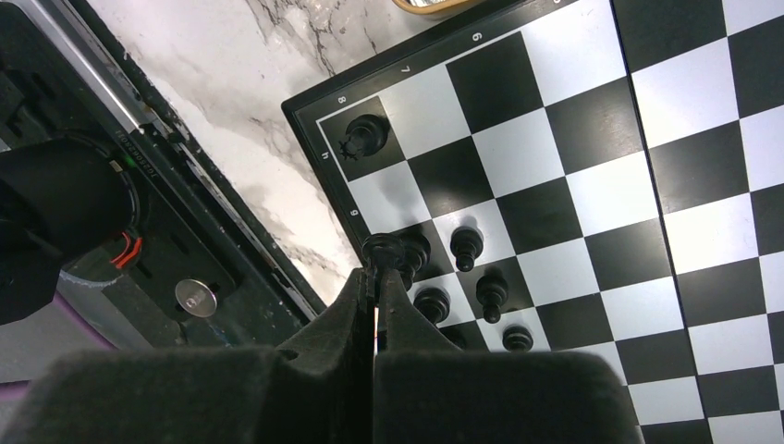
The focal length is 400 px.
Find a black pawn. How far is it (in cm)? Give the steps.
Location: (466, 245)
Edge pixels: (466, 228), (466, 271)
Span in pixels = 271 − 228 = 43 px
Real span ≈ 2.1 cm
Distance = focal length × real span ÷ span in pixels = 400 × 2.1 ÷ 43 = 19.5 cm
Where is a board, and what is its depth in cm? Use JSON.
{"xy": [583, 113], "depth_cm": 16.2}
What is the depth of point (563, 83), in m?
0.159
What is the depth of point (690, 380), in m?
0.205
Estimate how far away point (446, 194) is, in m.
0.189
